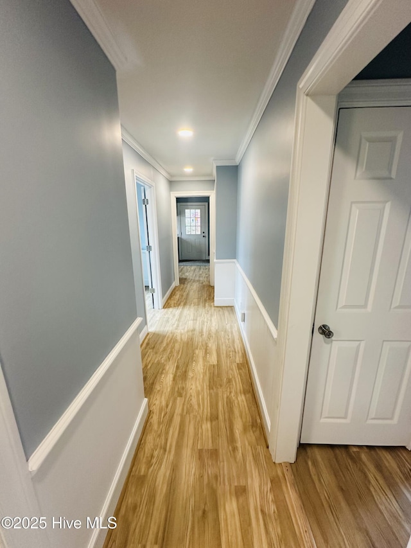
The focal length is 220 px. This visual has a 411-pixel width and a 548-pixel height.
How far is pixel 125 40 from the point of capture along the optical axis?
1076mm

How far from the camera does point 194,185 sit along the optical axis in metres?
4.61

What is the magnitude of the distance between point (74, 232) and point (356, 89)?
1.38 metres

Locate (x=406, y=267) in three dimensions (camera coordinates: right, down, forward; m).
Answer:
(1.04, -0.03, 1.12)

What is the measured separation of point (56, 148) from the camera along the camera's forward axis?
75 centimetres

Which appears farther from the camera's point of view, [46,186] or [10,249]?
[46,186]

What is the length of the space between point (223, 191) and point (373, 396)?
299cm

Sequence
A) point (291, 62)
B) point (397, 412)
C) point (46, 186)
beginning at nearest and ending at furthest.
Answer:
1. point (46, 186)
2. point (291, 62)
3. point (397, 412)

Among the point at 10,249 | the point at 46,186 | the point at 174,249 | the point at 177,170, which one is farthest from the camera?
the point at 174,249

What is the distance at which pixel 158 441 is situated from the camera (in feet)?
4.95

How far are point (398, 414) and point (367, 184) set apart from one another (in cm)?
140

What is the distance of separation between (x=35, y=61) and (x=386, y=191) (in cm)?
147

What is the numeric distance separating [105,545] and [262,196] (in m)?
2.20

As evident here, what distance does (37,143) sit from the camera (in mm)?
672

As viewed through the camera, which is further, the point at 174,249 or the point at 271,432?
the point at 174,249

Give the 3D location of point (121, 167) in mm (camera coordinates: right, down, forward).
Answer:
(-503, -635, 1286)

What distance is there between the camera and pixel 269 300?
4.97ft

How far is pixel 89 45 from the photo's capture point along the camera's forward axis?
0.95 metres

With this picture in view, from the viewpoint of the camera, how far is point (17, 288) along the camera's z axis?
59 centimetres

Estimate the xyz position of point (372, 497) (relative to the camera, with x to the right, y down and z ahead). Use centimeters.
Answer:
(90, 121, 117)

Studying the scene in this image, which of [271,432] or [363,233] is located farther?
[271,432]

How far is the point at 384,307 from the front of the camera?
1182 mm

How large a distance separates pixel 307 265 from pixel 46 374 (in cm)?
113
